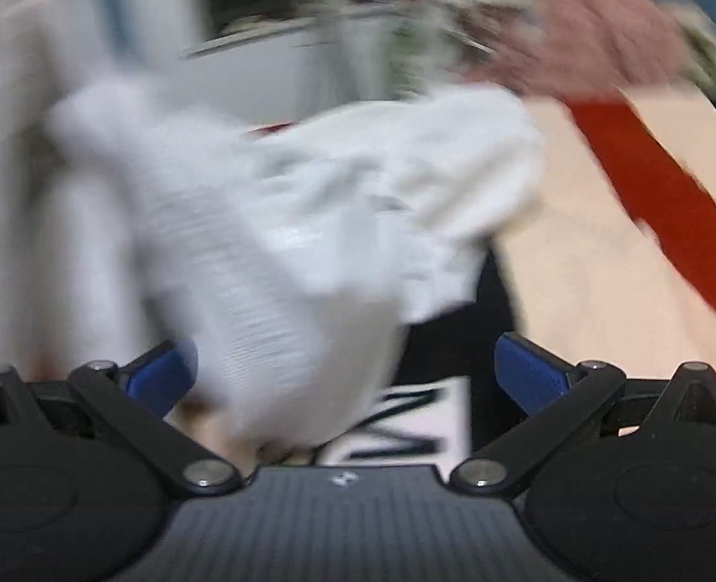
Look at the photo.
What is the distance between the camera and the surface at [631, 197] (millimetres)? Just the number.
318
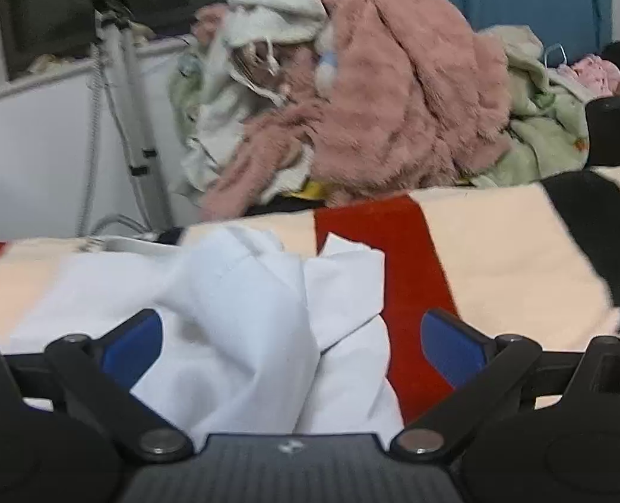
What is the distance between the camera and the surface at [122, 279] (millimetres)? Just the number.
290
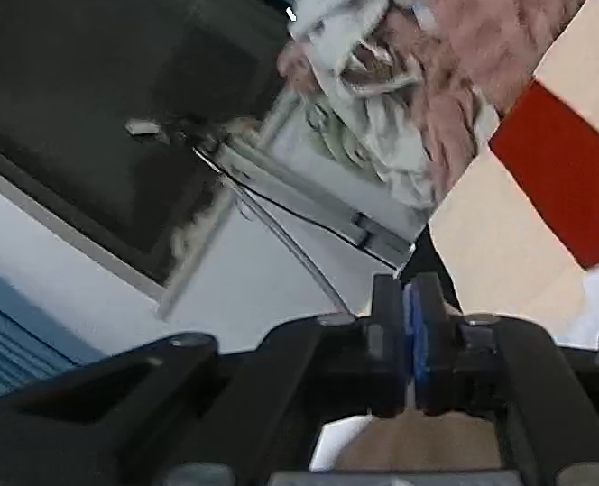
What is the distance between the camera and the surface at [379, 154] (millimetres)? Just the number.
1394
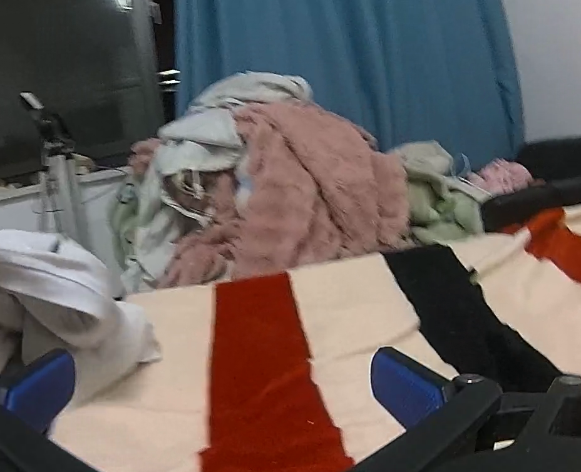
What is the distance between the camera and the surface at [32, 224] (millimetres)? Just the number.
1522
